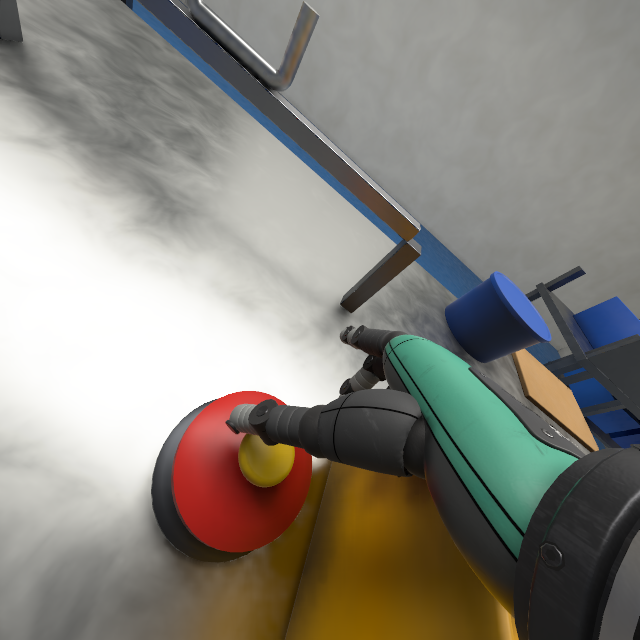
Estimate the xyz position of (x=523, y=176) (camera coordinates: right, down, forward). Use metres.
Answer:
(2.529, -1.784, 3.280)

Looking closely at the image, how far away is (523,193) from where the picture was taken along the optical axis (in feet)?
11.109

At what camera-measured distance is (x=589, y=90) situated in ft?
8.853

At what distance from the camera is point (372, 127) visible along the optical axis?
3427mm

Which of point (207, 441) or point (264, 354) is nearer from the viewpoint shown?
point (207, 441)

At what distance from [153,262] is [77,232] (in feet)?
0.201

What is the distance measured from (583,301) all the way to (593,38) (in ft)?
10.284

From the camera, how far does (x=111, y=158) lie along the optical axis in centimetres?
29.8

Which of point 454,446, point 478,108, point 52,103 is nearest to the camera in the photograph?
point 454,446

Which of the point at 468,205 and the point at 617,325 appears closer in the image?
the point at 617,325

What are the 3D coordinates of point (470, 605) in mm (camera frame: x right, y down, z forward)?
(61, 115, 107)

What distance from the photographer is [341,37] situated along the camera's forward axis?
2996 millimetres

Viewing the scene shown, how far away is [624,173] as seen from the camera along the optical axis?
9.836 ft

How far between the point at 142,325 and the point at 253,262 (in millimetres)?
153

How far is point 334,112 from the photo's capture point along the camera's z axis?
135.76 inches

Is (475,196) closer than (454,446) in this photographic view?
No

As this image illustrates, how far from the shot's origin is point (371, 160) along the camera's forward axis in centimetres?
366.2

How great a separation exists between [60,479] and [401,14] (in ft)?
14.137

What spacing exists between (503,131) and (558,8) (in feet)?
3.079

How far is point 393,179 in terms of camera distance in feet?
12.227

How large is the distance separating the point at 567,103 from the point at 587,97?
159mm

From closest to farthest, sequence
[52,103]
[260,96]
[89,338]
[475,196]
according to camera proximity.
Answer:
[89,338] → [260,96] → [52,103] → [475,196]

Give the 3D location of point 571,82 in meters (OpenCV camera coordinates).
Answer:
(2.574, -2.430, 2.701)
